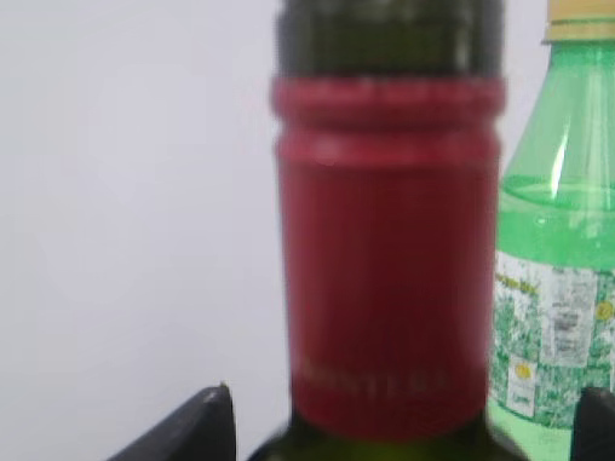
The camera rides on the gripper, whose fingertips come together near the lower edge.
Operator: Could you work out how far sideways the hand must move to line up with the bottle @ 579,206 (cm)?
Robot: That's 5.8 cm to the right.
Operator: How far off is the bottle @ 579,206 from whoever took this picture (cm)?
Robot: Estimated at 19.0 cm.
Operator: To line the tool tip up with the bottle @ 579,206, do you move up or down in the image?
Robot: Go up.
